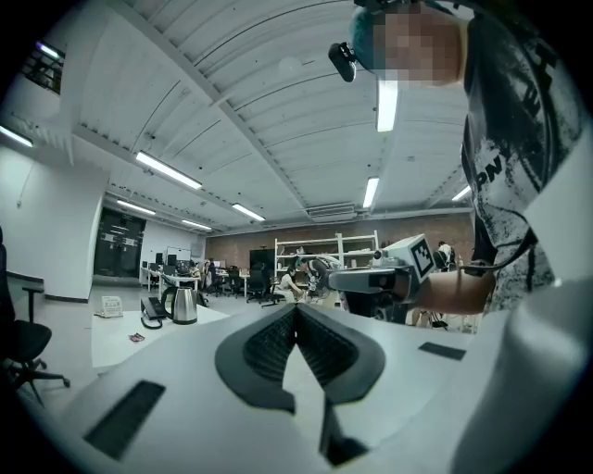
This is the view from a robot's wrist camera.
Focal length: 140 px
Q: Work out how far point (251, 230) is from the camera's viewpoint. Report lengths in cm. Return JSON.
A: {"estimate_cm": 501.0}
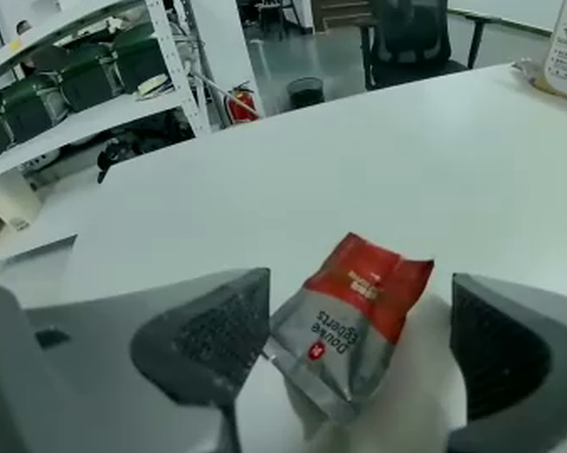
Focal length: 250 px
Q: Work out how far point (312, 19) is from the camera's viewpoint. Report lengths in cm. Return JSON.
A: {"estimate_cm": 248.9}
